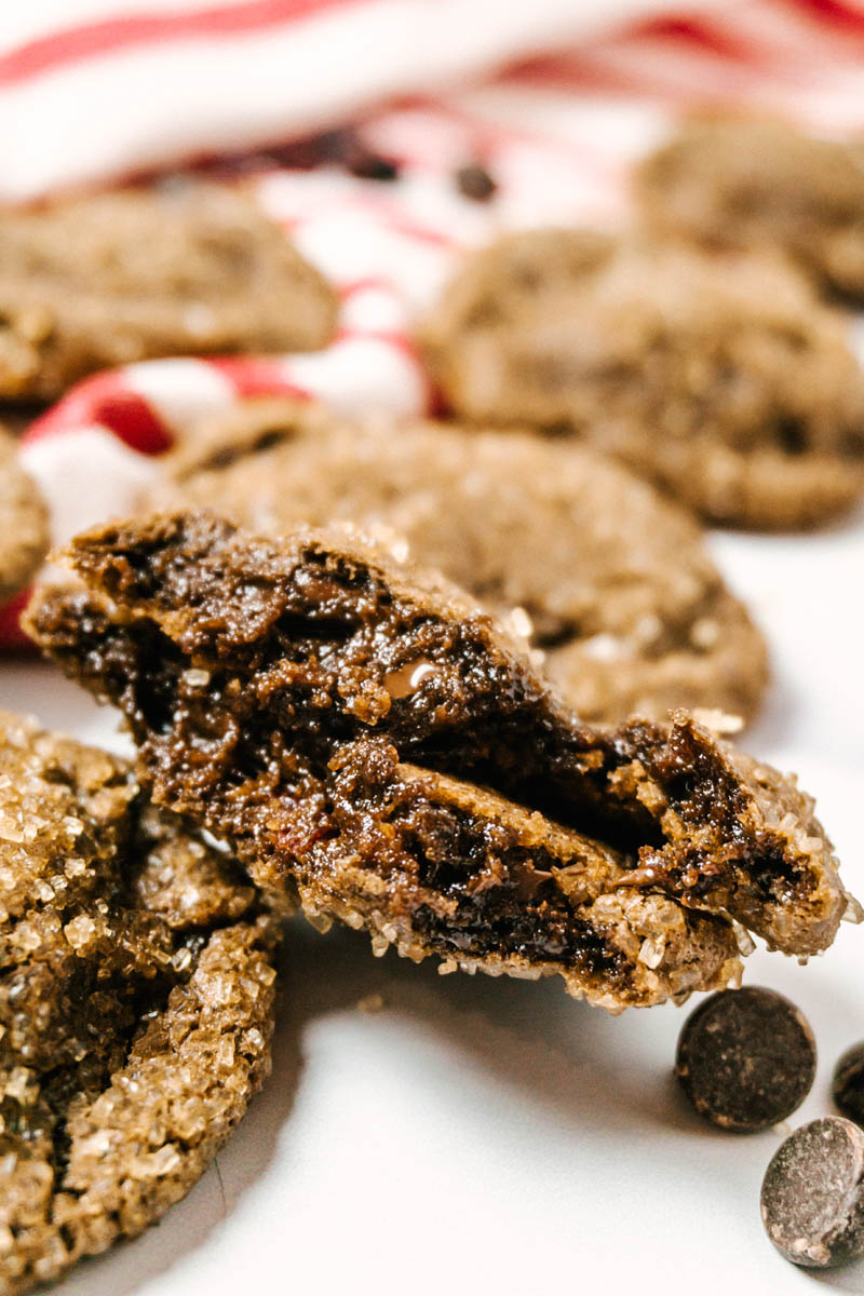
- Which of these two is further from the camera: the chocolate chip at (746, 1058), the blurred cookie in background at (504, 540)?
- the blurred cookie in background
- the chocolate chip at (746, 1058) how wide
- 1.1 cm
